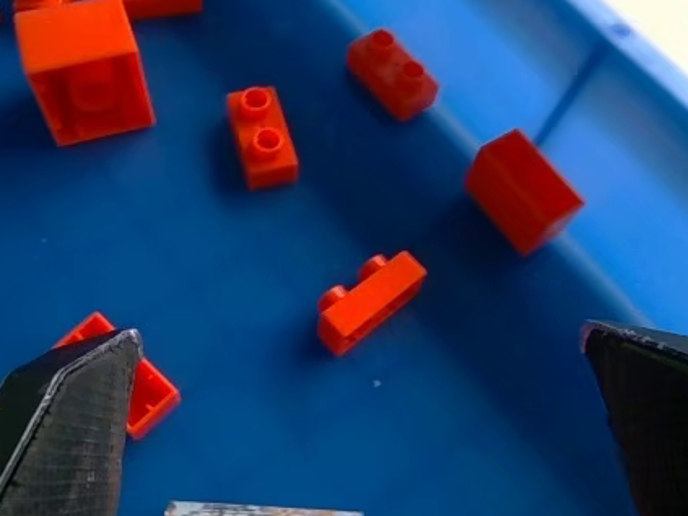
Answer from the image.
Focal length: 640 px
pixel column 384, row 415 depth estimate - 169mm
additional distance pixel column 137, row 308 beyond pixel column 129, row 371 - 79mm
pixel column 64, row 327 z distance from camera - 170mm
